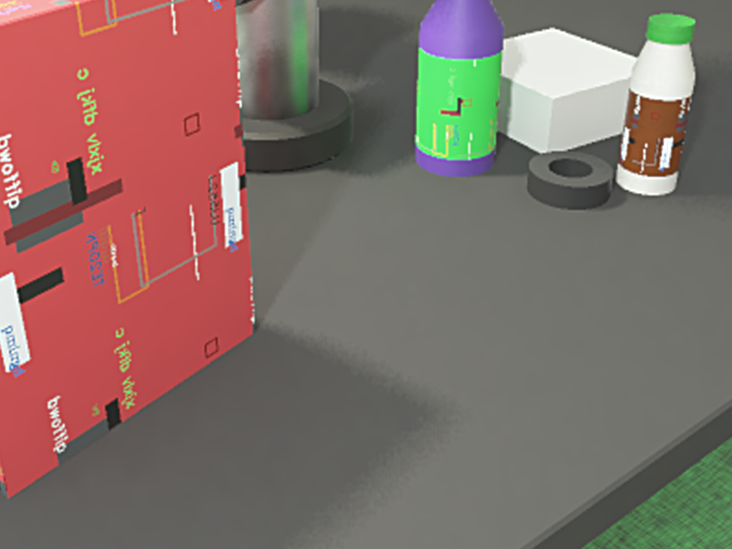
<question>How much distance separates the camera from the bottle seen at <657, 107> (millimetres)? Answer in JSON.</question>
<answer>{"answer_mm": 649}</answer>
<question>Guess how far the box seen at <61, 194> is from the lens. Measure in millimetres. Answer in JSON.</question>
<answer>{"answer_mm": 383}</answer>
<question>Compute the depth of the surface at <345, 277> in camera coordinates. Measure in millimetres. Answer in JSON.</question>
<answer>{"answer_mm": 588}</answer>
